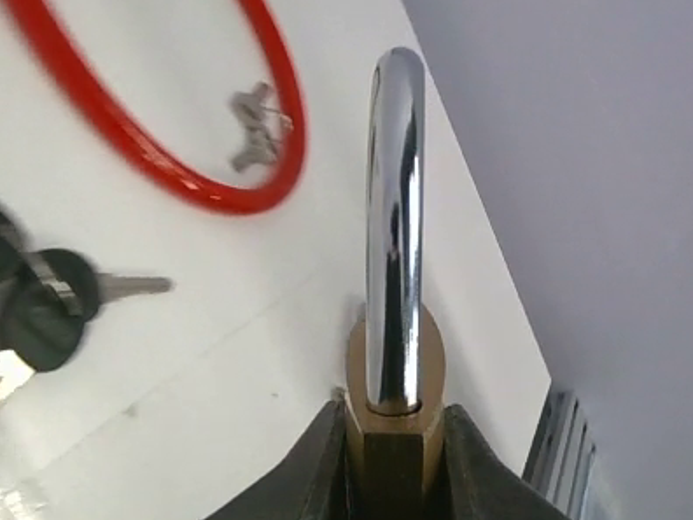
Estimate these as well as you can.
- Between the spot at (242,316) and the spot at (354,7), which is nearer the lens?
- The spot at (242,316).
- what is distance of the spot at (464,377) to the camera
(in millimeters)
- About 498mm.
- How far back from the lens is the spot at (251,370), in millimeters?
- About 303mm.
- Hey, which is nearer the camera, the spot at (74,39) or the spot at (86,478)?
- The spot at (86,478).
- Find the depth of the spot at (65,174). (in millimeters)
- About 255mm.
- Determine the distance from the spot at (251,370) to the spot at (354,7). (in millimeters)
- About 340mm.
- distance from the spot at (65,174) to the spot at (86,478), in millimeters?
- About 107mm.
